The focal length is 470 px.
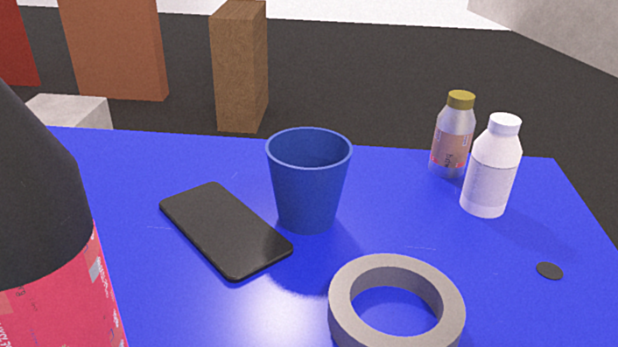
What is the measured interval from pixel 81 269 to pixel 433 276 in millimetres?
282

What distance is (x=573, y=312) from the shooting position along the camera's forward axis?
1.342 ft

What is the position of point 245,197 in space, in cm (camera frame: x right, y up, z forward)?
(-7.2, -2.8, 54.1)

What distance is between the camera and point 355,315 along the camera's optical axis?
368 mm

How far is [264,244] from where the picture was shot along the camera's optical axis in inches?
18.14

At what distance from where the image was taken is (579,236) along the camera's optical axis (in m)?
0.499

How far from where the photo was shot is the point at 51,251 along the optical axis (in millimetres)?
219

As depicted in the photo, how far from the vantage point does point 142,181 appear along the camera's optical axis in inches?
22.18

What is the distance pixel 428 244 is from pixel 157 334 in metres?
0.270

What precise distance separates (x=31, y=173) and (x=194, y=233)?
0.892ft

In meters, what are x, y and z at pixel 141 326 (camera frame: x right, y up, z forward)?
(-0.136, -0.124, 0.383)

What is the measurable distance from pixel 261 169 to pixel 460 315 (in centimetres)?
31.0

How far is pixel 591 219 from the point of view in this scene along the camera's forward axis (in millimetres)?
524

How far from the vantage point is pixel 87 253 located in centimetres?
24.2
